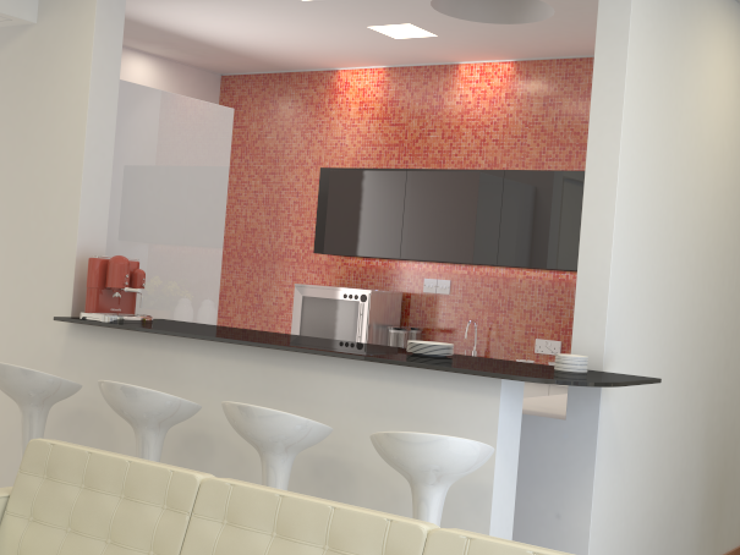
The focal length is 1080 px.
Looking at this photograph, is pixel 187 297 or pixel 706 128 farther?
pixel 187 297

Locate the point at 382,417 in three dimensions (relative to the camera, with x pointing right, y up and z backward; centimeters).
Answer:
(5, -58, -452)

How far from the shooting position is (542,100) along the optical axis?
7.62 meters

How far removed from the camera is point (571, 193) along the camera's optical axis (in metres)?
7.07

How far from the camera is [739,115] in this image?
5.89 meters

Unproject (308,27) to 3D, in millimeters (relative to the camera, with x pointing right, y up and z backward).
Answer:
(-410, 1694, -7379)

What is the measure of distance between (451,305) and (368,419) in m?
3.51

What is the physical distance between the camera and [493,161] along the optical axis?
7838 millimetres

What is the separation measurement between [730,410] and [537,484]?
1894 mm

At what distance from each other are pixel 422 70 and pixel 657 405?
12.8ft

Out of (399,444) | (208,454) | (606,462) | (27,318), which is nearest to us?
(399,444)

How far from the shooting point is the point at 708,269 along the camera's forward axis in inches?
222

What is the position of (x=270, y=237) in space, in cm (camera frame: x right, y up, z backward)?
(-82, 33, -906)

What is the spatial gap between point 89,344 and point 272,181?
12.2ft

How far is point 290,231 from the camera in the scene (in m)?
8.94

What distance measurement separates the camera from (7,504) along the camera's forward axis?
357 cm

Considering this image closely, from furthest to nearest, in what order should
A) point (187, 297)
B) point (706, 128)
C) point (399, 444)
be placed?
1. point (187, 297)
2. point (706, 128)
3. point (399, 444)

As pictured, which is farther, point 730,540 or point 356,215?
point 356,215

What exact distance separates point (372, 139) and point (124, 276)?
3423mm

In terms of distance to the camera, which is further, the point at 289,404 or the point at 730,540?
the point at 730,540

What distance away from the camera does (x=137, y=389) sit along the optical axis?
4.58 metres

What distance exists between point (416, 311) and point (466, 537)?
5.56 m

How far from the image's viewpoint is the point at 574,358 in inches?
176
